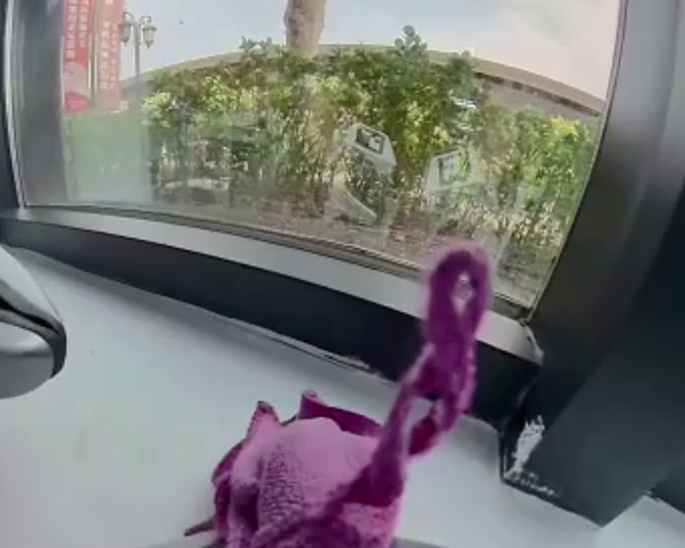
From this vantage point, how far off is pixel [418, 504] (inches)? Roughly 4.4 inches.
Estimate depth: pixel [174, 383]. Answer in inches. That's 6.1 inches.
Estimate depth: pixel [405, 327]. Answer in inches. Looks like 7.0 inches.
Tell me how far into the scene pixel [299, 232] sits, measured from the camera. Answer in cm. Depth: 28.3 centimetres.
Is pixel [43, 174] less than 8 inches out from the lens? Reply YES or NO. NO
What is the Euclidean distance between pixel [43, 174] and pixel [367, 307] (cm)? They're about 66.7 centimetres apart.
